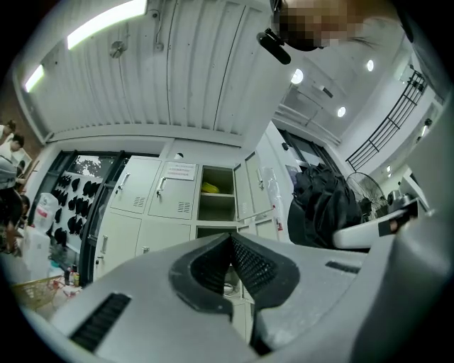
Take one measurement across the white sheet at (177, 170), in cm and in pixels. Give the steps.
Actual size ~ 23.8 cm
Opposite edges: (163, 169), (195, 173)
Size in the image = sqrt((195 - 163)**2 + (173 - 169)**2) = 32 px
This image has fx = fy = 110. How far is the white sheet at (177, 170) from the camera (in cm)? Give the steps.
Depth = focal length * actual size / size in the image = 110 * 23.8 / 32 = 81.8 cm
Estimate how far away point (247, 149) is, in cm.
180.3
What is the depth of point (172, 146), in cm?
150.4
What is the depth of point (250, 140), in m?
1.644
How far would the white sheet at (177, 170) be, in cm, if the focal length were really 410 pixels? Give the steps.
Depth = focal length * actual size / size in the image = 410 * 23.8 / 32 = 304.9 cm
